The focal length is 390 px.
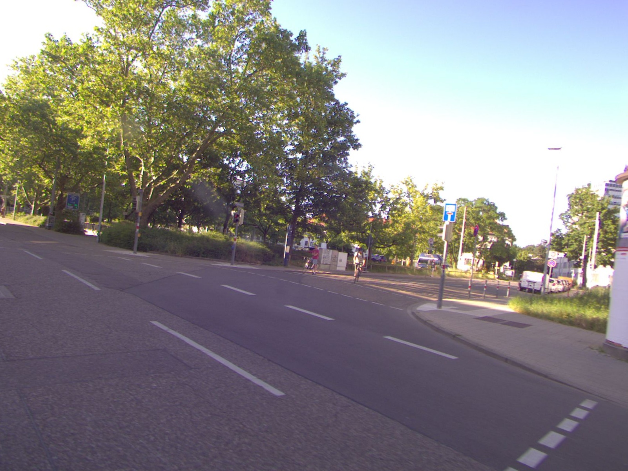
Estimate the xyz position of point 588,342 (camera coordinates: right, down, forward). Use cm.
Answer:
(702, 264, 1020)

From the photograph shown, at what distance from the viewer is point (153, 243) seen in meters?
22.8

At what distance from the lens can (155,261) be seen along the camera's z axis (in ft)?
59.2

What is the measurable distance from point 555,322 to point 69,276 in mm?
14948

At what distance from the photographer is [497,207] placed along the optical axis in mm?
81758

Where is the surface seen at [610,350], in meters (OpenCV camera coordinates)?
(6.54, 2.45, 8.81)

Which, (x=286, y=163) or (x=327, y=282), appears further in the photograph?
(x=286, y=163)

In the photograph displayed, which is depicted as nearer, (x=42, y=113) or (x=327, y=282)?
(x=327, y=282)

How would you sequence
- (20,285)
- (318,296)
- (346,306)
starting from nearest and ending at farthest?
(20,285) < (346,306) < (318,296)

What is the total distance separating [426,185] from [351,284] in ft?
98.8

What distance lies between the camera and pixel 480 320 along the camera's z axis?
11848 mm

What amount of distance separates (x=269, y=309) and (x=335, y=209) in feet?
78.5

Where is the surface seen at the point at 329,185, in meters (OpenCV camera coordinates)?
(1.13, -3.68, 29.94)

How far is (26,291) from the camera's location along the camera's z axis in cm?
696

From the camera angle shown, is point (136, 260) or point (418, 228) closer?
point (136, 260)

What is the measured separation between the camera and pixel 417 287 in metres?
23.1

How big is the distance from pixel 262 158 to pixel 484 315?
16540 mm

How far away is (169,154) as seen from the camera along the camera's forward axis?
66.8ft

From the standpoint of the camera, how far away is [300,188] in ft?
94.2

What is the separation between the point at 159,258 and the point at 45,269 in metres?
11.1

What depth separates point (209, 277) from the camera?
13.5m

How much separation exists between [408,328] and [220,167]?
27.4m

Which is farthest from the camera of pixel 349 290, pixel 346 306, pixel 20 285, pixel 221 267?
pixel 221 267
